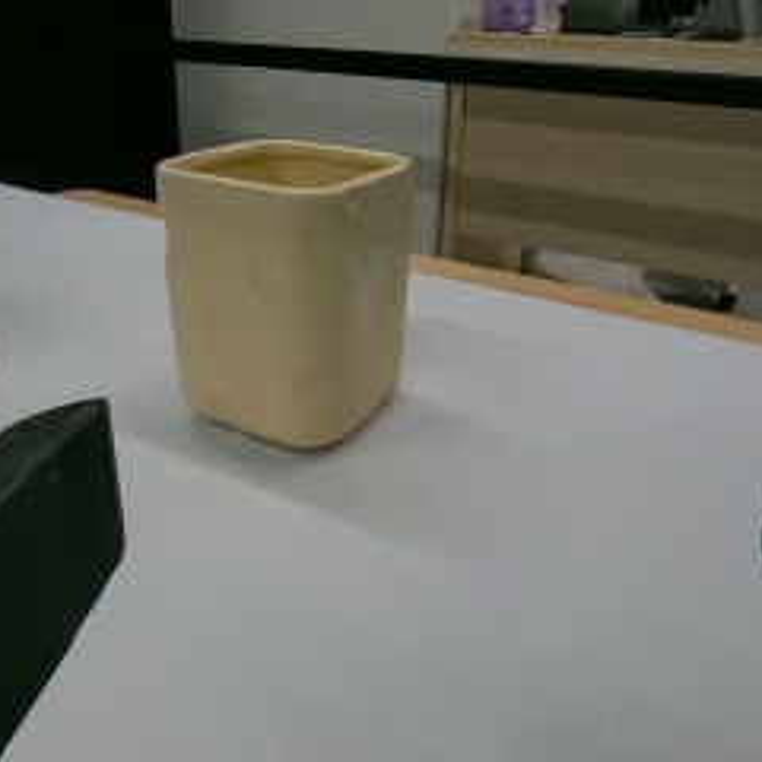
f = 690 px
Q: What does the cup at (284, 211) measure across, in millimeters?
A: 95
